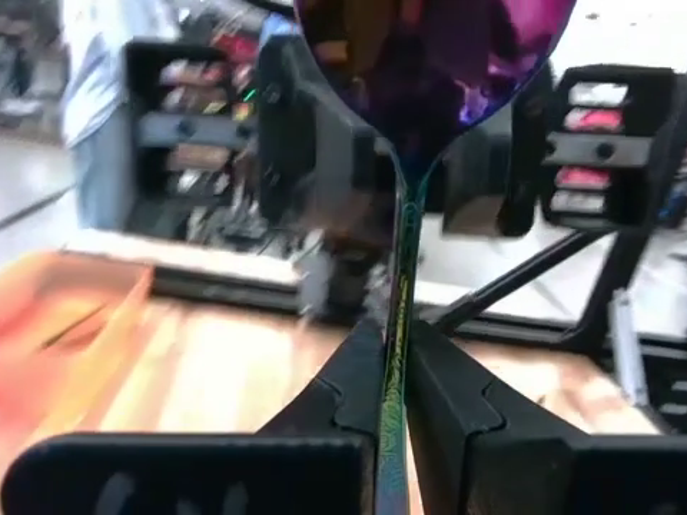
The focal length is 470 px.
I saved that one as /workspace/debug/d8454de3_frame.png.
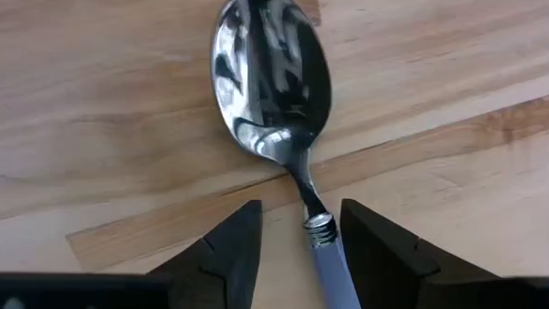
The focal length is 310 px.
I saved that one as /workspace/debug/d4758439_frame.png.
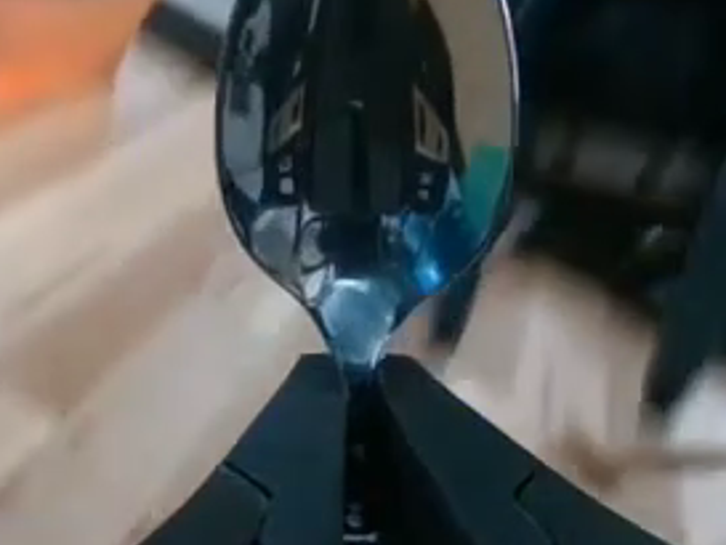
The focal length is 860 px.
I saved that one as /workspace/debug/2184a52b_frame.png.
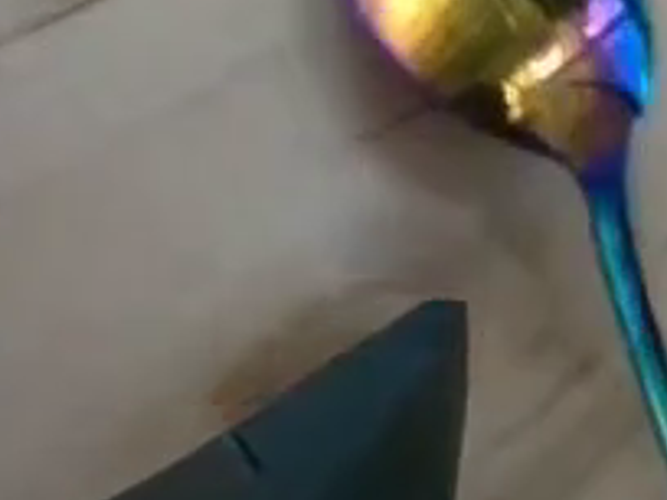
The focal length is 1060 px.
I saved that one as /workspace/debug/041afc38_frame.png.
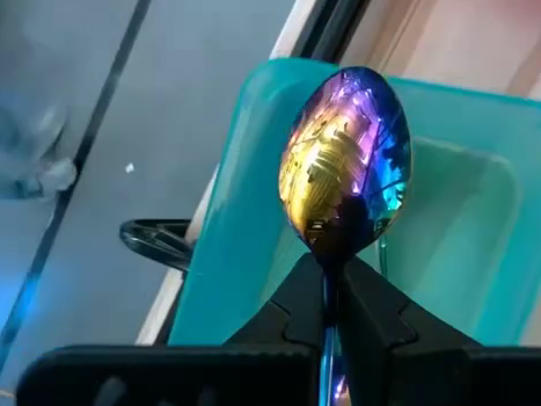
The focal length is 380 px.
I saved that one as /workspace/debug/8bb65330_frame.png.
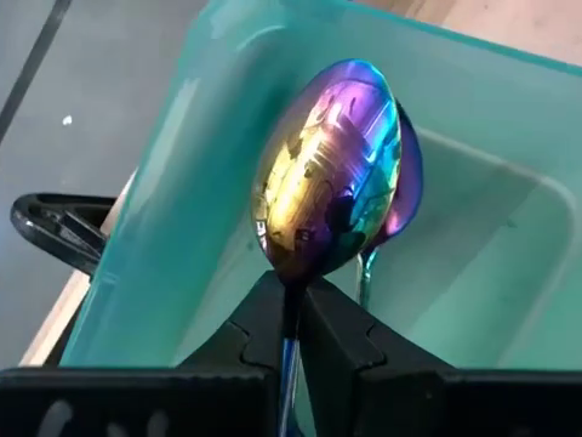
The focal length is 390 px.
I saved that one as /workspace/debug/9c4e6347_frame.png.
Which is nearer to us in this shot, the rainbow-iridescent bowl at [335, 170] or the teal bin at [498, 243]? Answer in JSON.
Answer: {"estimate": "rainbow-iridescent bowl"}
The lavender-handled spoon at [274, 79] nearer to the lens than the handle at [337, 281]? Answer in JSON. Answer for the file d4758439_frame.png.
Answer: {"estimate": true}
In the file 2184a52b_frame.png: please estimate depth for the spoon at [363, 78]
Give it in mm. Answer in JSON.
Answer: {"estimate_mm": 103}
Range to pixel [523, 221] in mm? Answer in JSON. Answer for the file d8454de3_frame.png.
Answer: {"estimate_mm": 155}
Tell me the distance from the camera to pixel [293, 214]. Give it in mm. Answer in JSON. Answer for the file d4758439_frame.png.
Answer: {"estimate_mm": 105}
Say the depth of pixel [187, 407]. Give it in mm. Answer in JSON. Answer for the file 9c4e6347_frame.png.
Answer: {"estimate_mm": 34}
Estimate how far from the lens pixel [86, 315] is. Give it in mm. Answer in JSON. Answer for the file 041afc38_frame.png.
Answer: {"estimate_mm": 112}
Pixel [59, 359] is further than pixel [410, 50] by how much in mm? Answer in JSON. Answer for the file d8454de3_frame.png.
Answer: {"estimate_mm": 275}
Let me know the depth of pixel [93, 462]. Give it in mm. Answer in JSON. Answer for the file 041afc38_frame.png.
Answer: {"estimate_mm": 111}
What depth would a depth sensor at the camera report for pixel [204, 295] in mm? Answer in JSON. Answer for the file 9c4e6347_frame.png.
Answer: {"estimate_mm": 169}
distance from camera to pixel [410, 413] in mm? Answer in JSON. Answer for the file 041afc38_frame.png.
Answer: {"estimate_mm": 83}
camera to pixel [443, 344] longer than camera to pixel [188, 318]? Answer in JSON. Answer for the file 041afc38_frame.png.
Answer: {"estimate": false}
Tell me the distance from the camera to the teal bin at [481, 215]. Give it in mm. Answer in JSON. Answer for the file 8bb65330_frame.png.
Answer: {"estimate_mm": 169}
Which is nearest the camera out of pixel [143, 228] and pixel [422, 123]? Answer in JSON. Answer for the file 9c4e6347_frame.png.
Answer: {"estimate": "pixel [143, 228]"}
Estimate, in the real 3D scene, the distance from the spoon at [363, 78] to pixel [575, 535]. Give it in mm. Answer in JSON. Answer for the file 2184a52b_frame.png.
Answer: {"estimate_mm": 59}
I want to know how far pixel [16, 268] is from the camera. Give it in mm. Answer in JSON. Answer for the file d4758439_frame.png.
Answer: {"estimate_mm": 93}
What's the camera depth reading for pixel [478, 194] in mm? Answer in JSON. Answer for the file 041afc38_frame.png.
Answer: {"estimate_mm": 123}
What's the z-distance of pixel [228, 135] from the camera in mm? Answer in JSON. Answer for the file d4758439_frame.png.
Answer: {"estimate_mm": 93}
